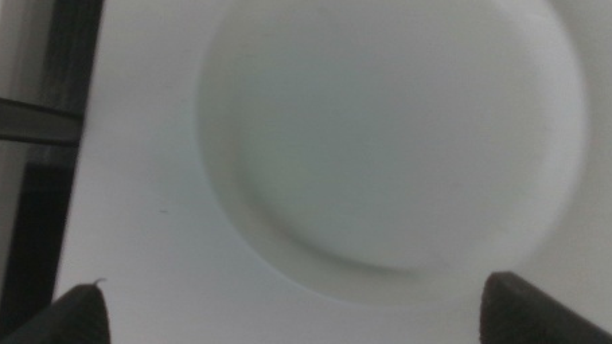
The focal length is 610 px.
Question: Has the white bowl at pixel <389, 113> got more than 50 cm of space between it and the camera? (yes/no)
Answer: No

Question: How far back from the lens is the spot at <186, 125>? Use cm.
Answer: Looking through the camera, the spot at <186, 125> is about 30.7 cm away.

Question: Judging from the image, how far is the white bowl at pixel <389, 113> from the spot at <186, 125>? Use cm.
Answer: The distance from the white bowl at pixel <389, 113> to the spot at <186, 125> is 10.2 cm.

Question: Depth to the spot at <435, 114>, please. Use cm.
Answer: The distance between the lens and the spot at <435, 114> is 30.3 cm.

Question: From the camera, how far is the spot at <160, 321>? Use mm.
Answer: Measured from the camera, the spot at <160, 321> is 305 mm away.

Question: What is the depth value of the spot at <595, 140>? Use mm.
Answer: From the lens, the spot at <595, 140> is about 301 mm away.

